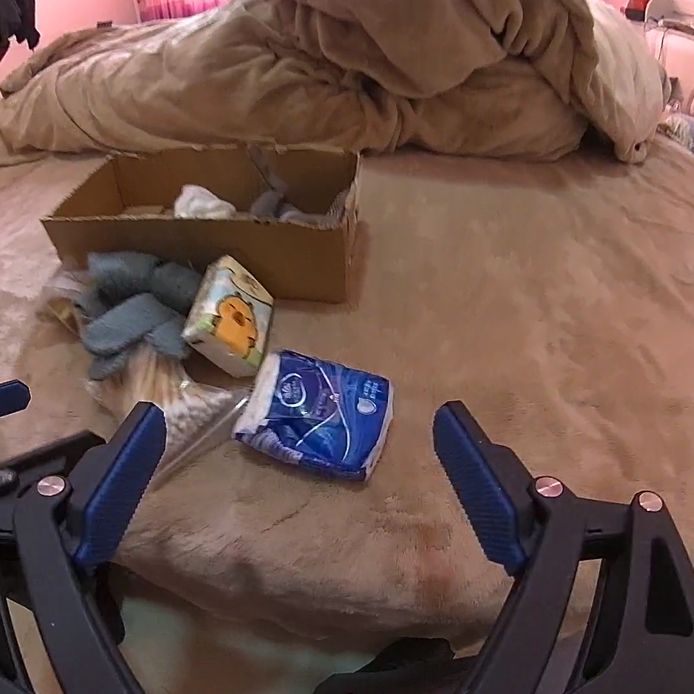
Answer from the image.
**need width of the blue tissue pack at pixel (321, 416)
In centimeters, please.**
approximately 7.4 centimeters

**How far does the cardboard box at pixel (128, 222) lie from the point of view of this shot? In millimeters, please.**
approximately 259 millimeters

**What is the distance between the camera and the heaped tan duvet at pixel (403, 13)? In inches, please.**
approximately 12.6 inches

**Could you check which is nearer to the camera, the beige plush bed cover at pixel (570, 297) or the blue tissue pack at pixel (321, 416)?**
the blue tissue pack

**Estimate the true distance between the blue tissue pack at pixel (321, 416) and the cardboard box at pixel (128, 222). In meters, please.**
approximately 0.186 meters

